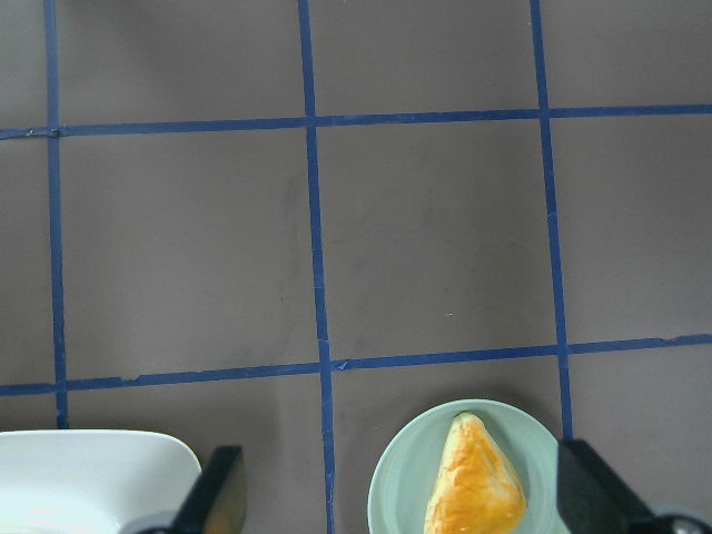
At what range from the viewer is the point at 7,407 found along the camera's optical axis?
0.473 meters

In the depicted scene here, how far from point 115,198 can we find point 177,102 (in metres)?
0.109

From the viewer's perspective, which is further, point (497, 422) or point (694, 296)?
point (694, 296)

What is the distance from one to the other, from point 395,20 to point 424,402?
0.379 metres

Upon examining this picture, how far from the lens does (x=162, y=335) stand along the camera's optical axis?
486mm

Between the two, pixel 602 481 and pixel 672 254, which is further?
pixel 672 254

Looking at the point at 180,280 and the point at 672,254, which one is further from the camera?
the point at 672,254

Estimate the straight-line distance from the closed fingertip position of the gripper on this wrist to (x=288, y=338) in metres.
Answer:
0.345

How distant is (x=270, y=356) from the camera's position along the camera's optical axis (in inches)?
19.40

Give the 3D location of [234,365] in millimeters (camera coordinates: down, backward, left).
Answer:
(97, -490, 122)

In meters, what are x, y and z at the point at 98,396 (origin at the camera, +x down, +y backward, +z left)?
(0.124, -0.479, 0.247)

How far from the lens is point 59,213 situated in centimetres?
48.1

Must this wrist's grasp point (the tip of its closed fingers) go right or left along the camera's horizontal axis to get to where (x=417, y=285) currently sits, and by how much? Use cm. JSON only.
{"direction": "right", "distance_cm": 4.4}

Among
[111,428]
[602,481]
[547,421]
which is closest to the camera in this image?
[602,481]

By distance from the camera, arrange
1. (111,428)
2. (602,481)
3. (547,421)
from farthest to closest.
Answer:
(547,421) > (111,428) > (602,481)

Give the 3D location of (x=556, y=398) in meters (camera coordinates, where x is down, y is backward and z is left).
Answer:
(0.135, -0.513, -0.194)

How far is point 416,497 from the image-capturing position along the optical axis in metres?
0.494

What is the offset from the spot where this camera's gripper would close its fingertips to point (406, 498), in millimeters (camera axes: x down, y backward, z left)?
(166, -333, -32)

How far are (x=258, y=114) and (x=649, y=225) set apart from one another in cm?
40.9

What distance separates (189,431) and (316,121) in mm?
320

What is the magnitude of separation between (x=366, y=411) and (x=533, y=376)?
0.169 meters

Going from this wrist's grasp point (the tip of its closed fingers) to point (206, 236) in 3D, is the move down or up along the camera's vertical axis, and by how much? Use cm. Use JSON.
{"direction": "up", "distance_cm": 8.6}

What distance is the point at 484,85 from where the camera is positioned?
0.516 m

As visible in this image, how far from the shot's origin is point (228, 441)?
1.599 ft

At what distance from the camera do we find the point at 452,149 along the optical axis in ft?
1.679

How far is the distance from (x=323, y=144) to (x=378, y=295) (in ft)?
0.516

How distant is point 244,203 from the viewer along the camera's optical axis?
495mm
